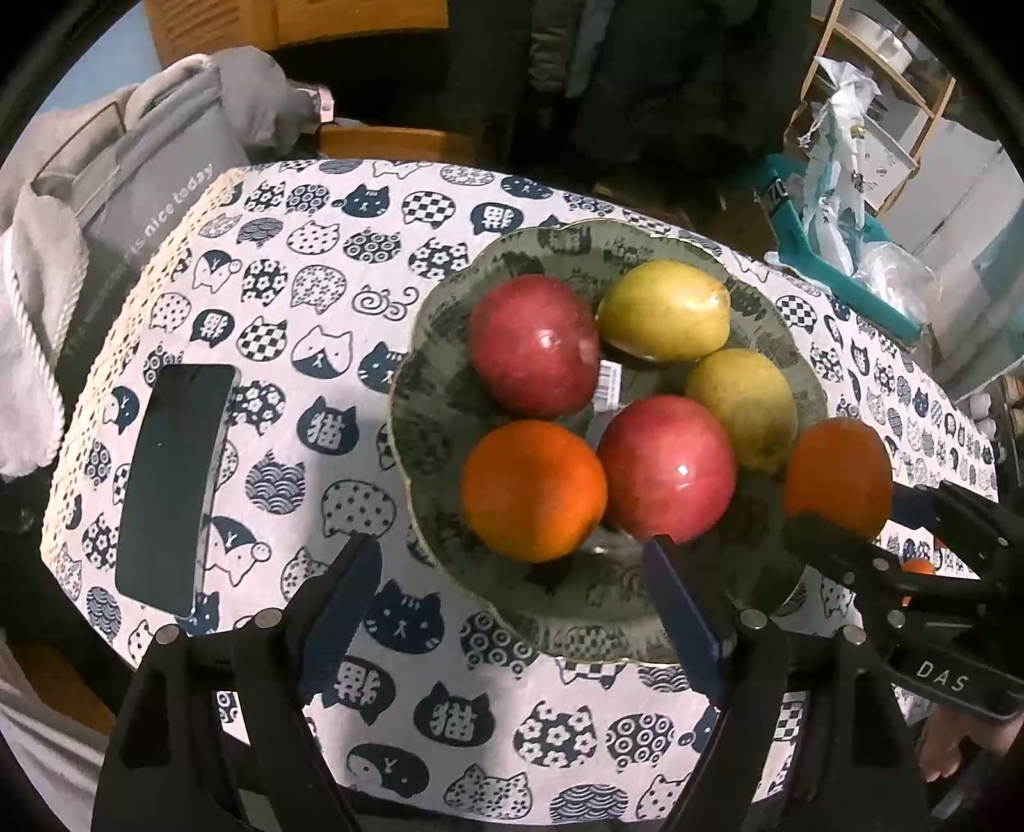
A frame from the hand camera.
1. The dark phone stays put; if you carried the grey-green plate at (436, 410) there, would you move it right or left across the image?
left
2. Compared with the orange at (535, 490), is the dark phone on the right or the left in the picture?
left
3. The gripper's maximum opening is 80 mm. Is the orange at (535, 490) too wide to go between the fingers? True or false?
false
